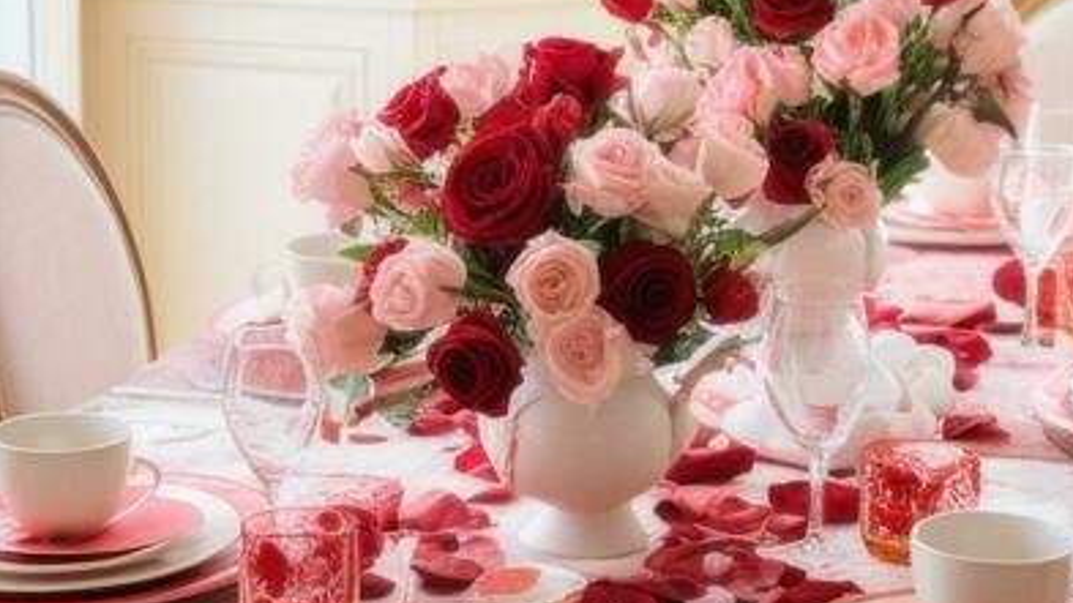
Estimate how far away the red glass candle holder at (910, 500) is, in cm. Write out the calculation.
Edges: (905, 442), (905, 565)
Physical size ~ 8.2 cm
Apparent size = 565 - 442 = 123 px
Focal length ~ 2910 px
Depth = focal length * physical size / apparent size = 2910 * 8.2 / 123 = 194.0 cm
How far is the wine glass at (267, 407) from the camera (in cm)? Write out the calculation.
Edges: (248, 318), (293, 475)
Physical size ~ 10.3 cm
Apparent size = sqrt((293 - 248)**2 + (475 - 318)**2) = 163 px
Depth = focal length * physical size / apparent size = 2910 * 10.3 / 163 = 183.9 cm
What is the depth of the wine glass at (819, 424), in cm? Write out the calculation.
Edges: (816, 298), (816, 538)
Physical size ~ 15.4 cm
Apparent size = 538 - 298 = 240 px
Depth = focal length * physical size / apparent size = 2910 * 15.4 / 240 = 186.7 cm
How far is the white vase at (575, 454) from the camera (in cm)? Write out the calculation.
Edges: (629, 367), (629, 569)
Physical size ~ 13.1 cm
Apparent size = 569 - 367 = 202 px
Depth = focal length * physical size / apparent size = 2910 * 13.1 / 202 = 188.7 cm
